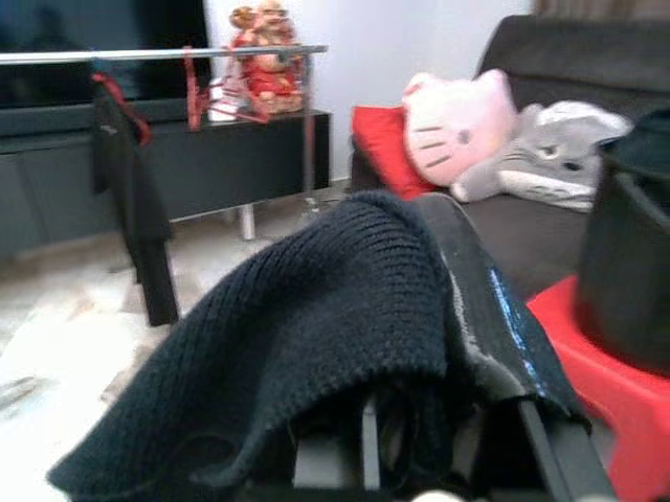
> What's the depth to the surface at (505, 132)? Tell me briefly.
The surface at (505, 132) lies at roughly 123.9 centimeters from the camera.
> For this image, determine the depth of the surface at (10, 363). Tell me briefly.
From the lens, the surface at (10, 363) is about 110.2 centimeters away.
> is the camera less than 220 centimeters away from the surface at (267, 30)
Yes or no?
Yes
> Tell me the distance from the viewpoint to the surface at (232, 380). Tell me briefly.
In this image, the depth of the surface at (232, 380) is roughly 6.7 centimeters.
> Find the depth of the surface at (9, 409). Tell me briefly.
The surface at (9, 409) appears at a camera distance of 97.5 centimeters.
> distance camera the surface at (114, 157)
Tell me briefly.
Along the camera's viewing axis, the surface at (114, 157) is 98.1 centimeters out.
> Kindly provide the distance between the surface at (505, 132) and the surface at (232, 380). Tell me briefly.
The distance from the surface at (505, 132) to the surface at (232, 380) is 133.3 centimeters.
